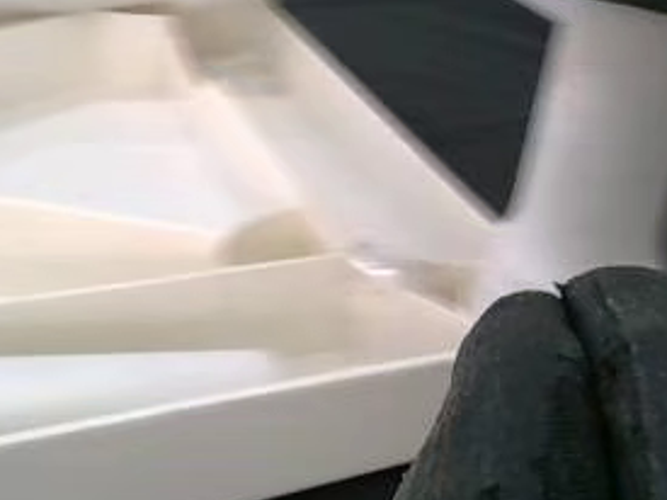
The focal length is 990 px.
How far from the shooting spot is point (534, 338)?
0.264ft

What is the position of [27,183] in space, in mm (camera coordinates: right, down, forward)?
(-113, -26, 397)

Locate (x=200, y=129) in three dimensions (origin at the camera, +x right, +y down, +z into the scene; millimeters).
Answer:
(-56, -52, 440)

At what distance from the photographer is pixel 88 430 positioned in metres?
0.22

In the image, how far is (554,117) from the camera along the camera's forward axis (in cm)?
24.5

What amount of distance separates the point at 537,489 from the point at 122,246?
0.25 meters

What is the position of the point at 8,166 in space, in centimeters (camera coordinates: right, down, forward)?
(-12.4, -3.3, 40.9)

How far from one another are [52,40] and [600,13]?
28.6cm

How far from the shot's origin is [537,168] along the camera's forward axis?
25.6cm

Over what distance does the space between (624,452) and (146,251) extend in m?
0.25

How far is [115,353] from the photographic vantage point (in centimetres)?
26.9

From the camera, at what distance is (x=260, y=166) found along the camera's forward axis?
0.39 metres

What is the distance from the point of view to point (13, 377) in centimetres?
25.6

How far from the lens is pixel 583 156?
0.24 m

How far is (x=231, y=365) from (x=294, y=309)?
0.02 meters

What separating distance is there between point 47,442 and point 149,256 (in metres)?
0.09

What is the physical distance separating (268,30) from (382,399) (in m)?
0.28

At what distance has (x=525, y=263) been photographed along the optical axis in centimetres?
26.5
